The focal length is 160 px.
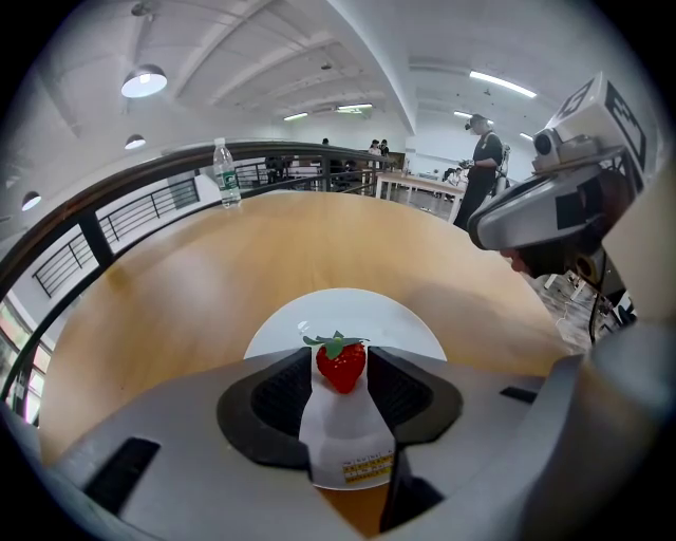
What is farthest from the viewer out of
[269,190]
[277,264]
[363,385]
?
[269,190]

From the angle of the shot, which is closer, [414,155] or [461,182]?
[461,182]

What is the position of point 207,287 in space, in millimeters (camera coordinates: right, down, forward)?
(-161, 23, 164)

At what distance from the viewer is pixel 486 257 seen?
254 millimetres

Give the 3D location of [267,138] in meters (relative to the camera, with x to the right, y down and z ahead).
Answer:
(-2.499, -4.616, 4.432)

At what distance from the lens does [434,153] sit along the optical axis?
164.79 inches

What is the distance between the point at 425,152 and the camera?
14.076ft

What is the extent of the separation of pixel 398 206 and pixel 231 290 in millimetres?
509

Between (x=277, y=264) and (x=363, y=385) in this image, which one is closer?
(x=363, y=385)

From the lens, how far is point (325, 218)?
35.8 cm

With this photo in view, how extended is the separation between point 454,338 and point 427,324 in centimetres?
3.0

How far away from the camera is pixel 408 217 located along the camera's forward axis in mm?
405

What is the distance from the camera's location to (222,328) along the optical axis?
0.124 meters

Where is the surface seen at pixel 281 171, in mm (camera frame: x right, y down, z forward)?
(-1624, -2786, 3990)

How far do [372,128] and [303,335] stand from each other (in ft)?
20.478

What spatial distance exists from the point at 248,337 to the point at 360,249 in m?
0.191

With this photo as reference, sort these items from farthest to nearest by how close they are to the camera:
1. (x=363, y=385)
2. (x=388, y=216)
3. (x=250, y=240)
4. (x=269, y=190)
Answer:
(x=269, y=190)
(x=388, y=216)
(x=250, y=240)
(x=363, y=385)

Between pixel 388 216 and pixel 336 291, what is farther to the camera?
pixel 388 216

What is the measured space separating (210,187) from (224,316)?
5490mm

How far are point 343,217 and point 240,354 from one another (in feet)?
1.110

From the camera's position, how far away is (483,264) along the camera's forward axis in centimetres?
23.0

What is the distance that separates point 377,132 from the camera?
419.5cm

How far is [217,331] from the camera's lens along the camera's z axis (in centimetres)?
12.1
